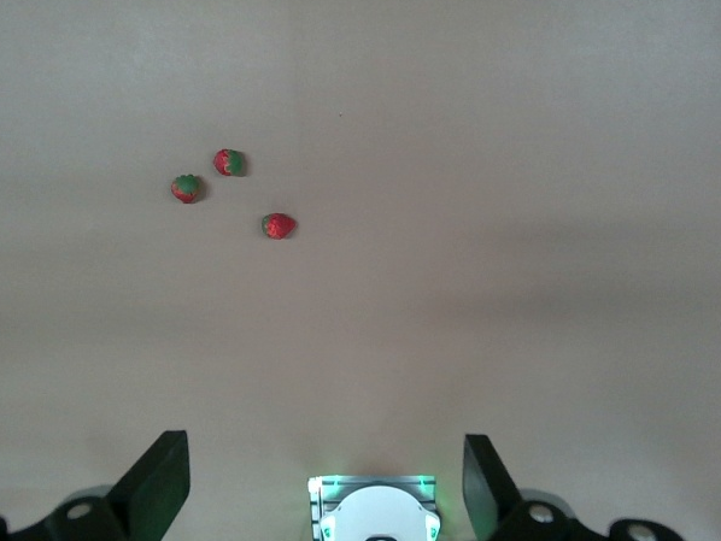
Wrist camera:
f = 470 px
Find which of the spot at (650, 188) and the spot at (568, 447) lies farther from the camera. spot at (568, 447)
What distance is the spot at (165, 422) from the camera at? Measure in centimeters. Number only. 69.4
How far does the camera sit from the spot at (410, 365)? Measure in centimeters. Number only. 65.4
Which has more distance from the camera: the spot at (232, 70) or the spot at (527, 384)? spot at (527, 384)
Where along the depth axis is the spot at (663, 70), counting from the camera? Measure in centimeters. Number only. 52.5
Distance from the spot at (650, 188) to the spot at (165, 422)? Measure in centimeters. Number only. 73.6
